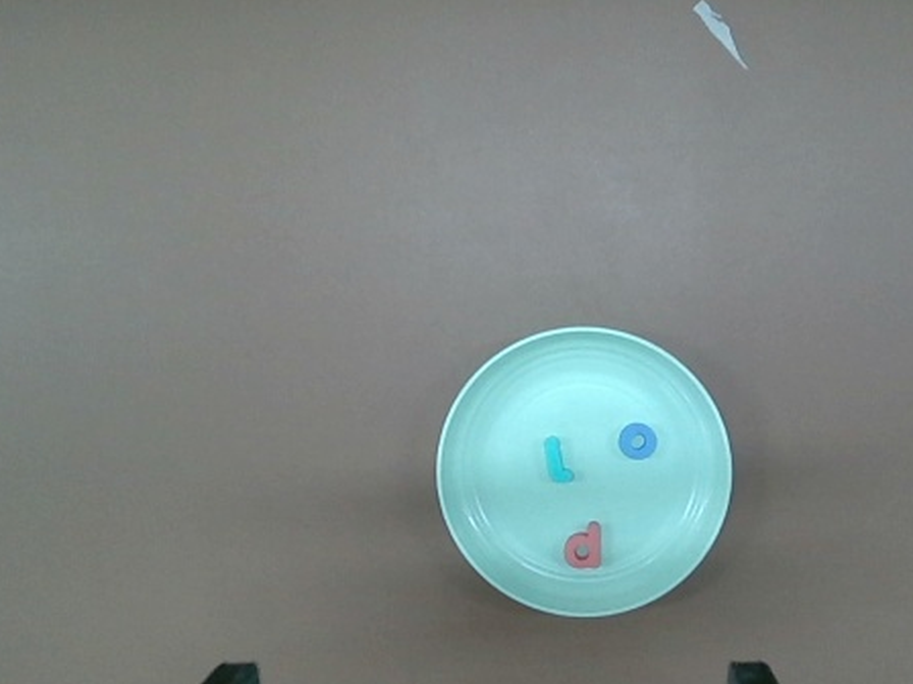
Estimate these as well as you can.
the green plate depth (centimetres): 55
the green plate width estimate (centimetres): 20
